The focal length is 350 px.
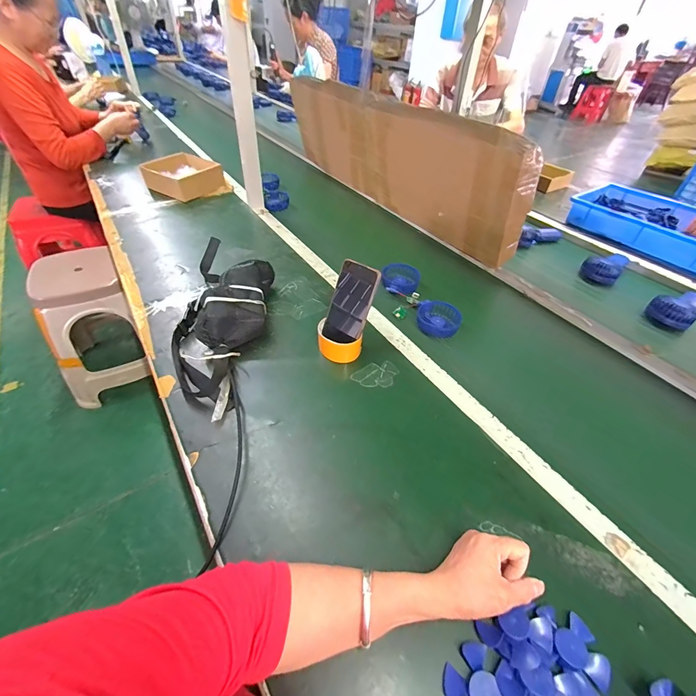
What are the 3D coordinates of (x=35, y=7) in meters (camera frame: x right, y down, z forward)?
(-0.933, -1.016, 1.039)

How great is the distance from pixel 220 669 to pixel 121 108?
1.752 metres

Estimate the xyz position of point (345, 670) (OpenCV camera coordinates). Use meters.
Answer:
(-0.003, 0.318, 0.343)

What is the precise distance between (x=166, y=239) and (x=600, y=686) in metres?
1.111

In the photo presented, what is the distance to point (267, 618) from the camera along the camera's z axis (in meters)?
0.318

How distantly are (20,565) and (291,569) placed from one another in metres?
1.088

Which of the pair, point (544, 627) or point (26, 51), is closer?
point (544, 627)

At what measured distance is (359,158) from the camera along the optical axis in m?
1.081

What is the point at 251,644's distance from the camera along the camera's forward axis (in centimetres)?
30.7

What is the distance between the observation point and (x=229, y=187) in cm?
112.7

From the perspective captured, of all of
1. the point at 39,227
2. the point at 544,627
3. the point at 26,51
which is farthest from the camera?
the point at 39,227

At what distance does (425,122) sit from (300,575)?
2.957 ft

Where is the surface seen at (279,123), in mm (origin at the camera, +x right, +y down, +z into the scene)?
(-388, -1263, 1961)

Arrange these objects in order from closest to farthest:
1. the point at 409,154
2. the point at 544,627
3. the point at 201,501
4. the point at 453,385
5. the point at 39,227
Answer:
the point at 544,627 → the point at 201,501 → the point at 453,385 → the point at 409,154 → the point at 39,227

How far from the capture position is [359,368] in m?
0.623

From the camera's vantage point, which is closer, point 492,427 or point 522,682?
point 522,682

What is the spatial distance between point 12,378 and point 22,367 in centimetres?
5.3

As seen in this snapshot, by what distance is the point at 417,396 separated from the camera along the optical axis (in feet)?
1.911

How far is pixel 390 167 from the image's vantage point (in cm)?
98.1

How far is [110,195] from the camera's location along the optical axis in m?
1.117

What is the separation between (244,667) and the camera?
30.2 cm

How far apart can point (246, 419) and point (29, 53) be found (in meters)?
1.440

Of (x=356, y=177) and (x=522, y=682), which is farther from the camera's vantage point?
(x=356, y=177)
